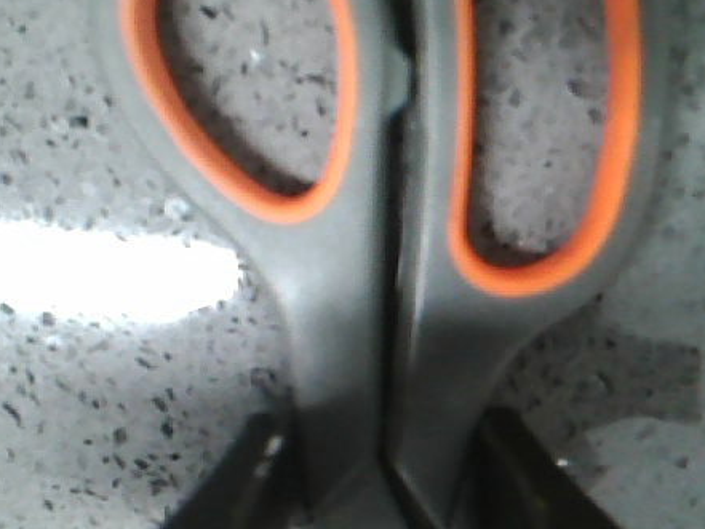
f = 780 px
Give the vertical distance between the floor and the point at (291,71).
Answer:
It's 0 centimetres up.
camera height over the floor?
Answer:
It's 12 centimetres up.
